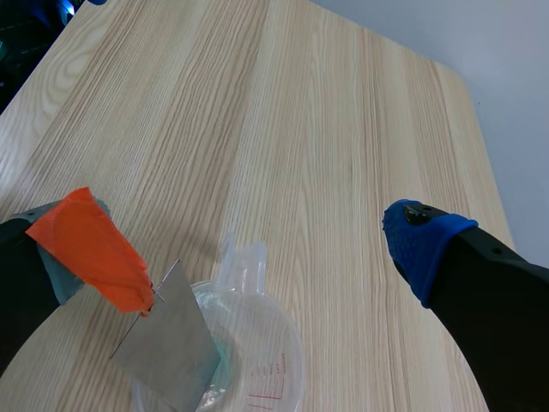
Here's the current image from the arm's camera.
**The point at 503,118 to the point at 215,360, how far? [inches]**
25.8 in.

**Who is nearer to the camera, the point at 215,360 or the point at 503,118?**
The point at 215,360.

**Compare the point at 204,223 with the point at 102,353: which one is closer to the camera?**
The point at 102,353.

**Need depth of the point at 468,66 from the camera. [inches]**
24.0 in.

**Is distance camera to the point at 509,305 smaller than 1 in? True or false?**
False.

